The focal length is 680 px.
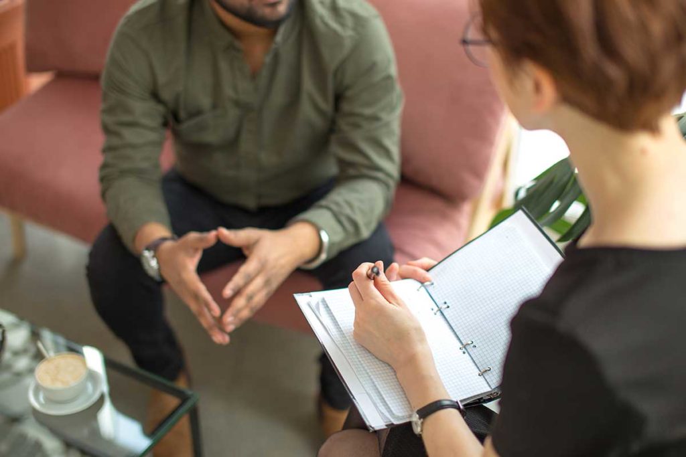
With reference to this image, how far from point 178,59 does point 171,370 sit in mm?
684

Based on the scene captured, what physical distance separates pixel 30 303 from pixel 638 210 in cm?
167

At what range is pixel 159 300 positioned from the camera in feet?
4.72

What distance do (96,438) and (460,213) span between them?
36.5 inches

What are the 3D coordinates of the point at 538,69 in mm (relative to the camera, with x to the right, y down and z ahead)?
(186, -151, 642)

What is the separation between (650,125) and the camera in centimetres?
64

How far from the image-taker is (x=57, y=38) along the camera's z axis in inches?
72.4

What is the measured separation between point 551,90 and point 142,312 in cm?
103

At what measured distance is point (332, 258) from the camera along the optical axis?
1368 millimetres

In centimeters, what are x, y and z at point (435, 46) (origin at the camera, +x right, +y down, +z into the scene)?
(22, -42, 157)

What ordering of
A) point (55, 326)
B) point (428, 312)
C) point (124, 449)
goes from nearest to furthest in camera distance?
point (428, 312), point (124, 449), point (55, 326)

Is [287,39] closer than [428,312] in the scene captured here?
No

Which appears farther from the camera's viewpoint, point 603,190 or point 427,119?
point 427,119

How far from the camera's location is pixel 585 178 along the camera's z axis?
70 cm

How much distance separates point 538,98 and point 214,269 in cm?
93

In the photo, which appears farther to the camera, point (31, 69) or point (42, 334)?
point (31, 69)

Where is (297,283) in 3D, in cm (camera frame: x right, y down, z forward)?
(-10, 11, 140)

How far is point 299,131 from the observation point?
1.38 metres

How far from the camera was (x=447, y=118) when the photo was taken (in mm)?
1561

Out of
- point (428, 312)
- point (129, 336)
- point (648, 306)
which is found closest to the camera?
point (648, 306)

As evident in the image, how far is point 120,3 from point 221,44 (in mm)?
645

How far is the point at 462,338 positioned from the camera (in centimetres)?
97

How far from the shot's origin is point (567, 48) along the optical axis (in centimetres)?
60
